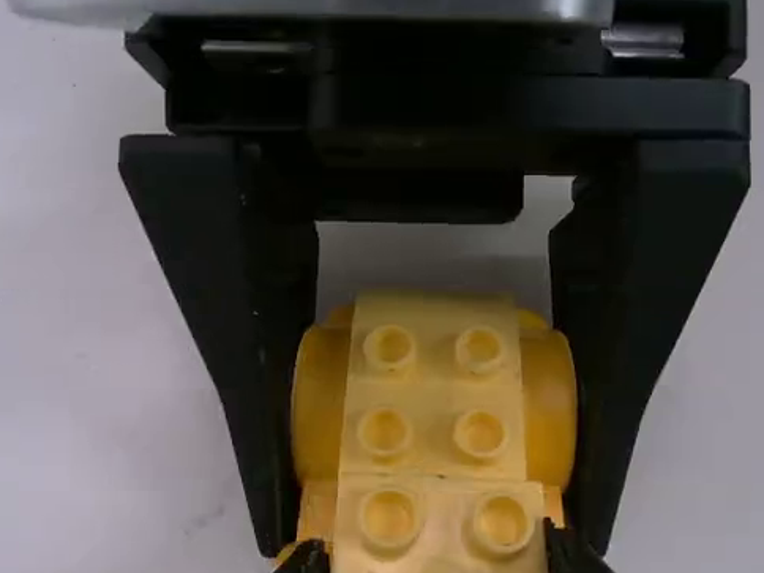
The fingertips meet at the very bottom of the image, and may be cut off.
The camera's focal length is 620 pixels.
**Question:** Give me the in-plane correction for aiming the gripper at the yellow assembly near 439,483.
**Answer:** Move 0.0 cm left and 1.3 cm up to align with the yellow assembly near 439,483.

